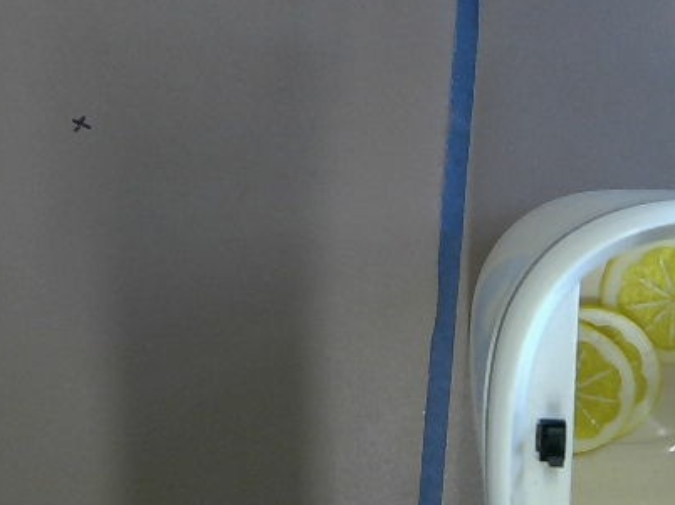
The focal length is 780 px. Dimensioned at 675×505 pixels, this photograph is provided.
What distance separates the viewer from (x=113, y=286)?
0.355m

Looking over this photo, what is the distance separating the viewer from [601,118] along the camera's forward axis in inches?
12.80

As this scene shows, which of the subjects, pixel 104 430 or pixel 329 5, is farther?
pixel 104 430

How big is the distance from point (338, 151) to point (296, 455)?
138mm

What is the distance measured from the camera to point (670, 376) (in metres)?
0.334

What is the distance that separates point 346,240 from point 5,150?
6.16 inches

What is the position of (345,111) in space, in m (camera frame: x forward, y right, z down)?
(0.335, 0.003, -0.061)

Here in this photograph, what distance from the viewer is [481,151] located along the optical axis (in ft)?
1.089

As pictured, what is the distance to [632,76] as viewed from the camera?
32.2 centimetres

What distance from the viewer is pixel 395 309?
1.130 feet

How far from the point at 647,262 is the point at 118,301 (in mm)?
233

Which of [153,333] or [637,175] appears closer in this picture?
[637,175]

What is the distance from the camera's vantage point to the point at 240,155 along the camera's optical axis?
34.2 centimetres

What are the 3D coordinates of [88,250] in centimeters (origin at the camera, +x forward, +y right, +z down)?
(35.4, -11.1, -0.1)

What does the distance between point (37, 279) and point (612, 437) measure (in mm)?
263

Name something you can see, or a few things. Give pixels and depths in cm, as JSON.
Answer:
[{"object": "white bowl", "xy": [514, 312], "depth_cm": 20.7}]

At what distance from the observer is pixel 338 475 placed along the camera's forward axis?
0.357 m
